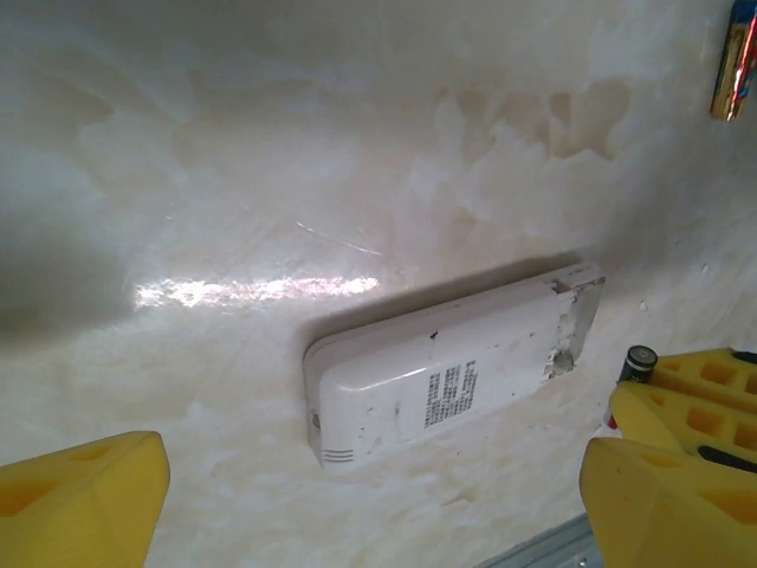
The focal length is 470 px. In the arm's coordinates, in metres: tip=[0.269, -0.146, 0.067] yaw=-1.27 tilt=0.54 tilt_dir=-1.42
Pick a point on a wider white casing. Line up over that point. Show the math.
Wider white casing: pixel (406, 378)
Where the gripper would land: (278, 323)
Offset right in the image ~ 0.033 m
Offset up in the image ~ -0.021 m
Image right, in the arm's axes = (cos(yaw), sin(yaw)) = (cos(-1.27), sin(-1.27)) = (0.296, -0.955)
Image up, in the arm's axes = (-sin(yaw), cos(yaw)) = (0.955, 0.296)
Move = offset right * image right + offset up * image up = 0.033 * (0.296, -0.955) + (-0.021) * (0.955, 0.296) = (-0.010, -0.038) m
Target = tip + move = (0.269, -0.146) + (-0.010, -0.038) = (0.259, -0.184) m
Distance to move = sqrt((-0.010)**2 + (-0.038)**2) = 0.039 m
Lined up before the move (within 0.02 m)? 0.039 >= 0.02, so no
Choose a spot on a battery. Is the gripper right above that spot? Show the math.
Battery: pixel (640, 361)
Where the gripper would land: (278, 323)
Offset right in the image ~ 0.123 m
Offset up in the image ~ -0.034 m
Image right, in the arm's axes = (cos(yaw), sin(yaw)) = (cos(-1.27), sin(-1.27)) = (0.296, -0.955)
Image up, in the arm's axes = (-sin(yaw), cos(yaw)) = (0.955, 0.296)
Move = offset right * image right + offset up * image up = 0.123 * (0.296, -0.955) + (-0.034) * (0.955, 0.296) = (0.004, -0.128) m
Target = tip + move = (0.269, -0.146) + (0.004, -0.128) = (0.273, -0.274) m
Distance to move = sqrt(0.004**2 + (-0.128)**2) = 0.128 m
Lined up (within 0.02 m)? 0.128 >= 0.02, so no
